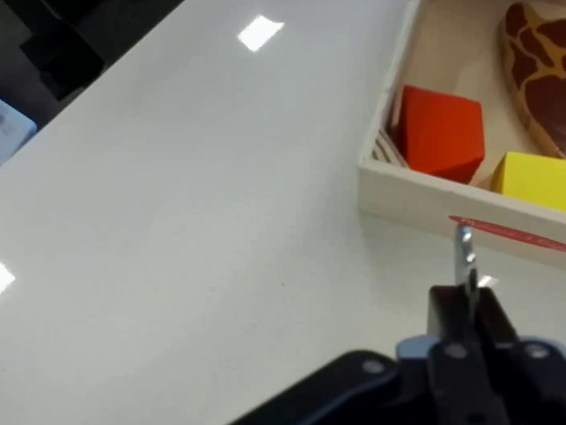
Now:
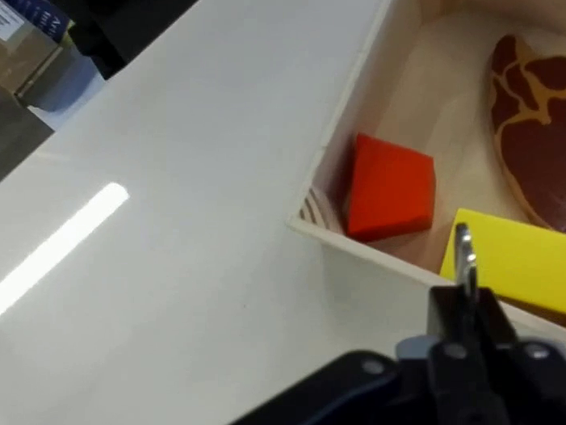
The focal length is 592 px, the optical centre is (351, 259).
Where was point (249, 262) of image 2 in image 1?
[282, 239]
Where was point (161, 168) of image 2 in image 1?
[174, 153]
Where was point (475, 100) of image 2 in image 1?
[489, 65]
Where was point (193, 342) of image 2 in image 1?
[229, 328]
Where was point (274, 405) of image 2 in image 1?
on the gripper
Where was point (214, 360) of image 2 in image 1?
[255, 345]
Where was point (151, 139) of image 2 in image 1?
[160, 124]
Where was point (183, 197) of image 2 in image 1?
[203, 180]
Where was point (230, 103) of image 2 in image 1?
[244, 83]
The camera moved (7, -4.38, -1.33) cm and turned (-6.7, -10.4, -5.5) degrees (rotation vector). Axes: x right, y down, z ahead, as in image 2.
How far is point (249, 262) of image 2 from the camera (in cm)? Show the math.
In image 1: (282, 239)
Lens distortion: small
Without the rotation = (282, 239) rotated by (6.7, 10.4, 5.5) degrees = (395, 168)
Parallax in x = 395 - 249 = 146 px
Pixels from centre = 395 - 351 = 44 px
Depth = (focal length × move right - pixels from centre × move ahead) / parallax = (592 × 7 - 44 × (-1.33)) / 146 = (4144 - (-58.52)) / 146 = 4202.52 / 146 = 28.8 cm
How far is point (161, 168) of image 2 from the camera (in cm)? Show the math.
In image 1: (174, 153)
Lens distortion: small
Without the rotation = (174, 153) rotated by (6.7, 10.4, 5.5) degrees = (297, 73)
Parallax in x = 297 - 161 = 136 px
Pixels from centre = 297 - 351 = -54 px
Depth = (focal length × move right - pixels from centre × move ahead) / parallax = (592 × 7 - (-54) × (-1.33)) / 136 = (4144 - 71.82) / 136 = 4072.18 / 136 = 29.9 cm
